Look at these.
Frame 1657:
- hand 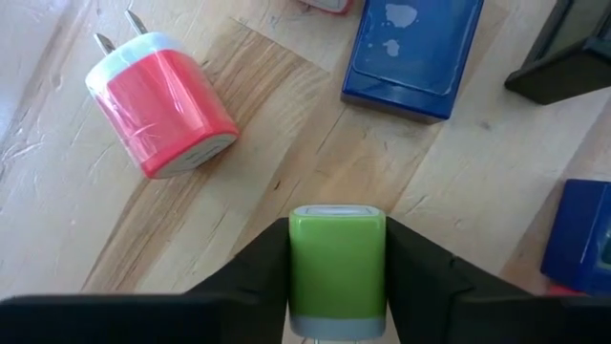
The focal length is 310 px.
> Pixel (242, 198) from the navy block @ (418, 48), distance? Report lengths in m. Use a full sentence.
Taking depth into account, pixel (242, 198) and the navy block @ (418, 48) are 0.075 m apart.
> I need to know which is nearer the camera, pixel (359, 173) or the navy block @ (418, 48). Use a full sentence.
Of pixel (359, 173) and the navy block @ (418, 48), nearest the camera position is the navy block @ (418, 48).
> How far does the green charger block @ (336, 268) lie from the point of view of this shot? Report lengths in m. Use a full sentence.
The photo places the green charger block @ (336, 268) at a depth of 0.080 m.
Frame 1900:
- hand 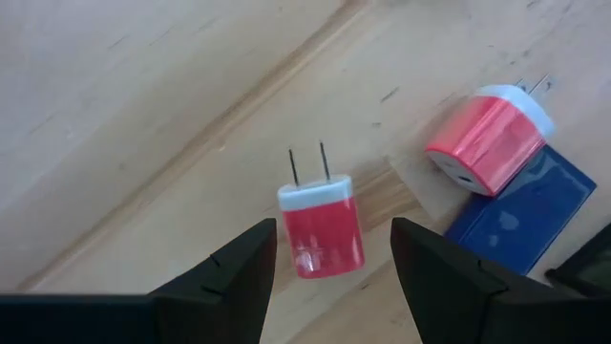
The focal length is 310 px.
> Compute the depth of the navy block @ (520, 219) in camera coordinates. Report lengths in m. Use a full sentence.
The navy block @ (520, 219) sits 0.123 m from the camera.
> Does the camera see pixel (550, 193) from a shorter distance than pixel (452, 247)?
No
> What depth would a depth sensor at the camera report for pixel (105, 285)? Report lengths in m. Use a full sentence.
The range from the camera to pixel (105, 285) is 0.139 m.
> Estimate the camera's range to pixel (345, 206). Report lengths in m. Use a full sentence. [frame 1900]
Pixel (345, 206) lies at roughly 0.112 m from the camera.
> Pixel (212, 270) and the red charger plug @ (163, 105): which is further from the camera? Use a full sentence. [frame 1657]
Between the red charger plug @ (163, 105) and pixel (212, 270), the one that lies farther from the camera is pixel (212, 270).
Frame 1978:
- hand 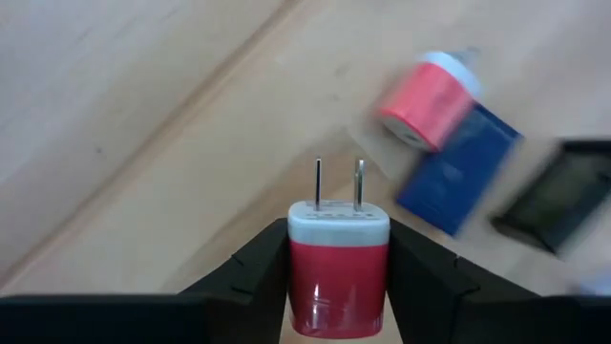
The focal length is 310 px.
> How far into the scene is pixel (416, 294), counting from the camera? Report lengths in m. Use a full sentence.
Measured from the camera, pixel (416, 294) is 0.075 m away.
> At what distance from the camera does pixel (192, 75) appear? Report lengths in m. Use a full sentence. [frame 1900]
The depth of pixel (192, 75) is 0.131 m.
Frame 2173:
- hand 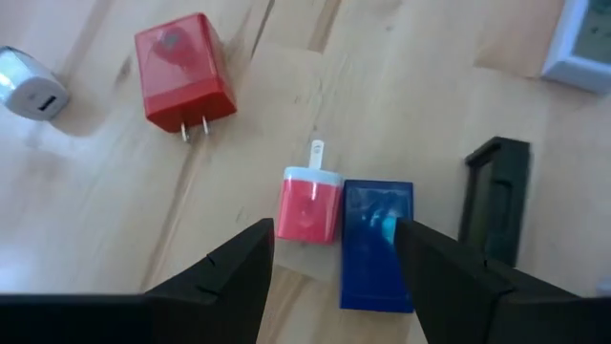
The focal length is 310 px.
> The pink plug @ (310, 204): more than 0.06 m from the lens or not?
Yes
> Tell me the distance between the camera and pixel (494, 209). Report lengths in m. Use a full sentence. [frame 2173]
The photo places pixel (494, 209) at a depth of 0.129 m.
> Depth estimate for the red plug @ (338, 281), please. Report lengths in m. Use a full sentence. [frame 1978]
Relative to the camera, the red plug @ (338, 281) sits at a depth of 0.082 m.
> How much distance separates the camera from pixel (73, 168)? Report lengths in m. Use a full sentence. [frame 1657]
The camera's distance to pixel (73, 168) comes out to 0.114 m.
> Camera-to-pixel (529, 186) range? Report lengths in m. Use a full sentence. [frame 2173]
Looking through the camera, pixel (529, 186) is about 0.154 m away.
